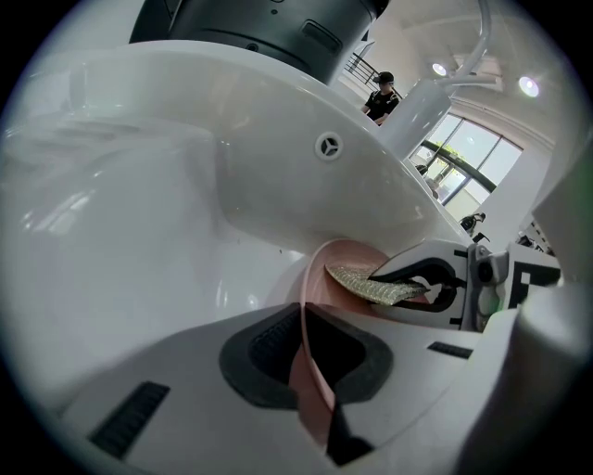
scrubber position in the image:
(371,282)
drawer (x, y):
drawer not visible
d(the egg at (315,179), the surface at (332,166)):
egg not visible
